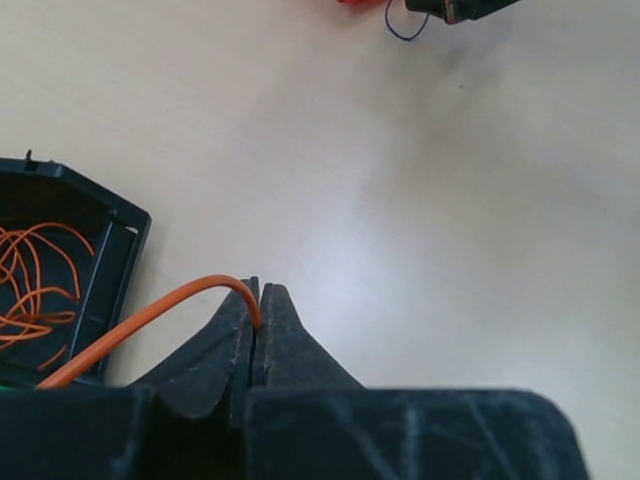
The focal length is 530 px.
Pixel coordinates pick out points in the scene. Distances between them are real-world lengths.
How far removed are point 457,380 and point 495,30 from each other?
0.29 meters

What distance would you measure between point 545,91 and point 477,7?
4.56 inches

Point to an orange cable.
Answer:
[158, 308]

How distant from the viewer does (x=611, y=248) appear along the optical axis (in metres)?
0.37

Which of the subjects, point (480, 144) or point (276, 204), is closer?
point (276, 204)

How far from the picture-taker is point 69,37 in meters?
0.42

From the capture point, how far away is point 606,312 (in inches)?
13.67

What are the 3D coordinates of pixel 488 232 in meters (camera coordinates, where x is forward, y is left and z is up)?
(0.367, -0.114, 0.005)

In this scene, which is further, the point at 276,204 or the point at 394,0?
the point at 394,0

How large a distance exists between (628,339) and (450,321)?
11.0cm

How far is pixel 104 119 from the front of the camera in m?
0.39

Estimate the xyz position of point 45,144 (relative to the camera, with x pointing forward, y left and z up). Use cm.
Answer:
(37.9, 20.6, 7.1)

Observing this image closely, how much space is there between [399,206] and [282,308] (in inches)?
10.41

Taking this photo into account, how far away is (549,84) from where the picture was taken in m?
0.43

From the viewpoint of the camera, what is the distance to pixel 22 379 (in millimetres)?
246

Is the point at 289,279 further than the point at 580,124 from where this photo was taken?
No

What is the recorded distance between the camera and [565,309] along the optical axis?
0.35 metres

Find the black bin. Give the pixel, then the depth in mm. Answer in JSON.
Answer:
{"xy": [117, 240], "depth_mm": 307}

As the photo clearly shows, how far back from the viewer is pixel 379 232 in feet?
1.19
